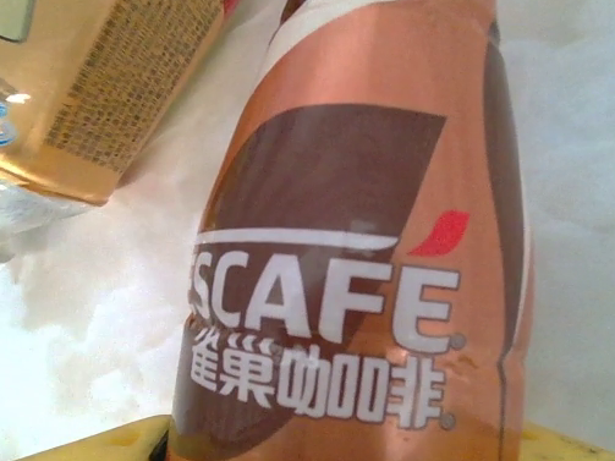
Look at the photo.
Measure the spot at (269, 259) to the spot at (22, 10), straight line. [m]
Around 0.083 m, point to point.
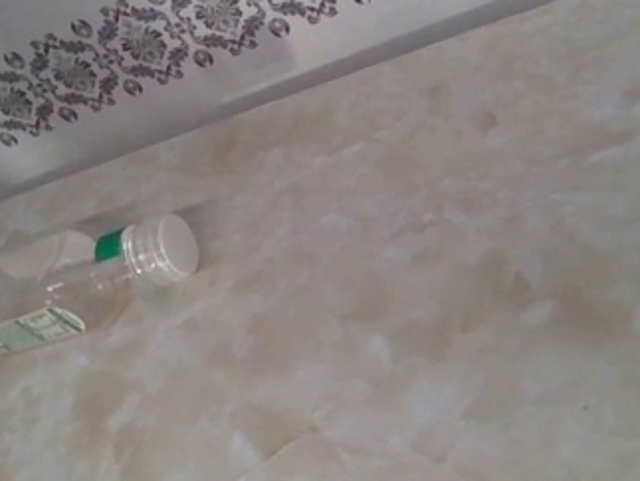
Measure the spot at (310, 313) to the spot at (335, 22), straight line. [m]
Around 0.205 m, point to point.
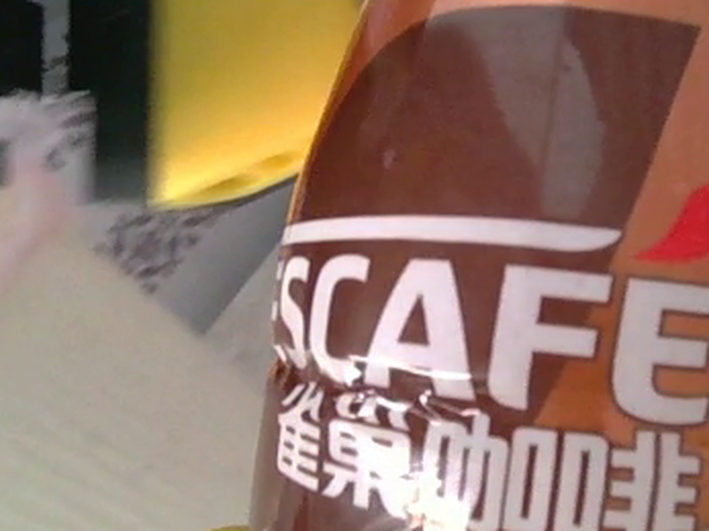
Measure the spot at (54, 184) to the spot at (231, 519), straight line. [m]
Around 0.222 m, point to point.
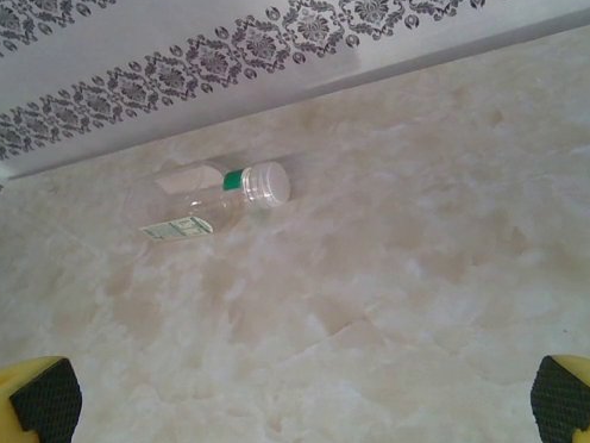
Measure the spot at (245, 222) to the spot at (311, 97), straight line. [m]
Around 0.169 m, point to point.
